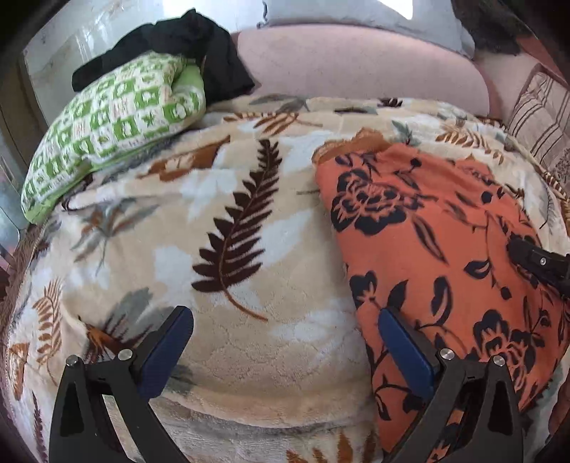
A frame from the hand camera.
The distance from the camera to the surface at (x=200, y=207) comes out to 23 centimetres.
From the lens, the surface at (x=139, y=172) is about 27 centimetres away.
From the lens, the surface at (x=366, y=269) is about 13 centimetres away.
Of the surface at (x=333, y=166) and the surface at (x=191, y=357), the shallower in depth is the surface at (x=191, y=357).
The distance from the camera to the surface at (x=190, y=297) is 17 centimetres.
